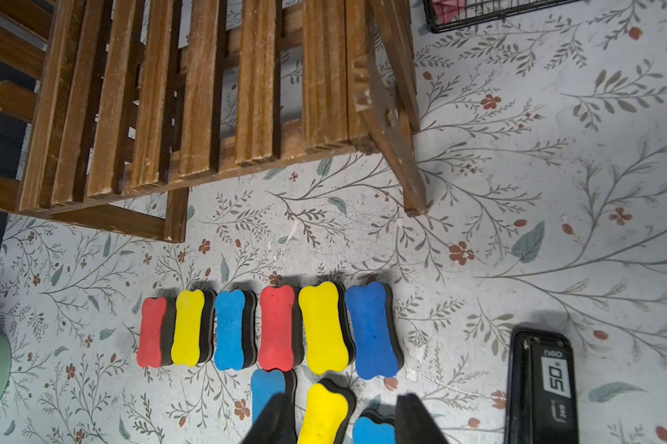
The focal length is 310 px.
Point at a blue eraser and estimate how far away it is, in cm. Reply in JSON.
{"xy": [367, 300], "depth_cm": 25.6}
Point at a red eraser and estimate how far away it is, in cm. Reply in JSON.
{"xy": [279, 354], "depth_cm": 27.8}
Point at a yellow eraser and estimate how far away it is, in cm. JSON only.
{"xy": [331, 402], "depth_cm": 25.3}
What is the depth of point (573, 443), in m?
0.174
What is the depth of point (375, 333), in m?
0.249
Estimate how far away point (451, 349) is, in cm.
24.6
